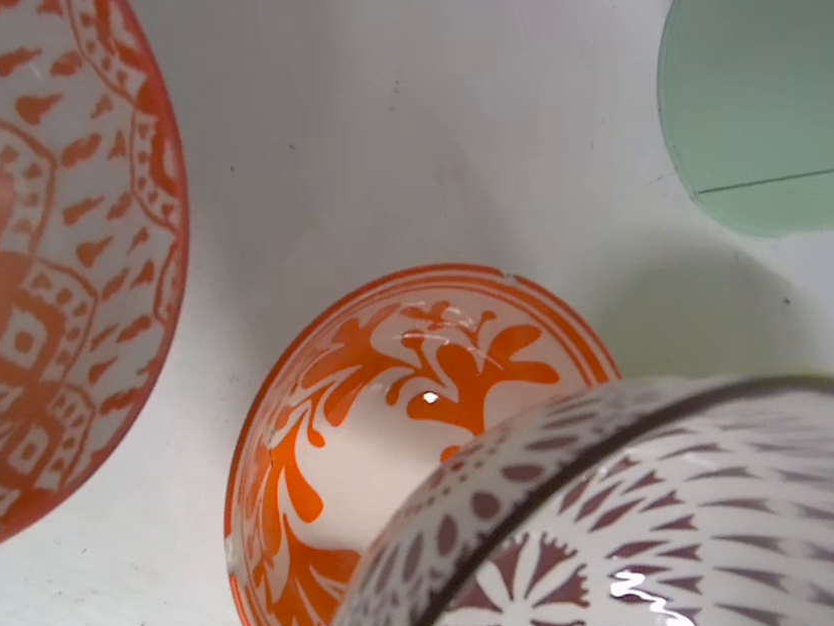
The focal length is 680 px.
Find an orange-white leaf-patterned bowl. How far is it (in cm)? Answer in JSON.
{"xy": [446, 347], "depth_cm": 19.4}
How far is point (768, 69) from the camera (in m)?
0.20
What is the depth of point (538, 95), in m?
0.23
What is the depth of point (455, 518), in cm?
8.1
